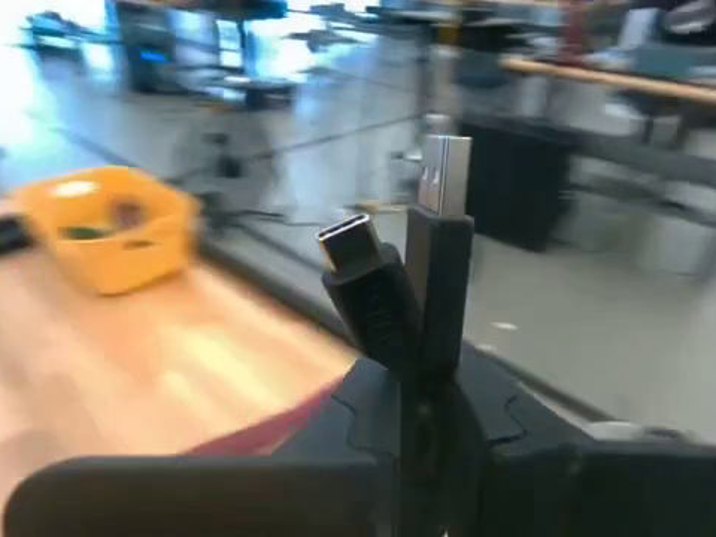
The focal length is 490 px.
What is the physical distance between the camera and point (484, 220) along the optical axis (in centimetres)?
240.2

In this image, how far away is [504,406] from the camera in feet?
0.234

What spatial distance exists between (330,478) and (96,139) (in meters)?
4.036

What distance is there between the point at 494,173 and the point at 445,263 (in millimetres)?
2336

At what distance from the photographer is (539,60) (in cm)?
253.4

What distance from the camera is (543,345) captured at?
71.42 inches

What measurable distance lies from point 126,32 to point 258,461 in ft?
17.074

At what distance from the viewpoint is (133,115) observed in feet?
13.230

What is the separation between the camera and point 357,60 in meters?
4.967

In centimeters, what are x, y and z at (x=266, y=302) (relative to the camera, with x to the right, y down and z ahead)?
(-10.4, 3.8, 55.2)

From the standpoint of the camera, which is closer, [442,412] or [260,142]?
[442,412]

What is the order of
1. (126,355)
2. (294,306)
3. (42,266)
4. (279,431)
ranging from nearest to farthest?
(279,431) < (126,355) < (294,306) < (42,266)

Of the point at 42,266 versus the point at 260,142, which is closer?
the point at 42,266

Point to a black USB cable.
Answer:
[410, 305]

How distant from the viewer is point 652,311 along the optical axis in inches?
80.78

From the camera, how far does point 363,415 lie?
2.67 inches

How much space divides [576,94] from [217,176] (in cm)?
198.8

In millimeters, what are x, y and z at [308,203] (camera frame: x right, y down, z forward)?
(-283, -368, 2771)
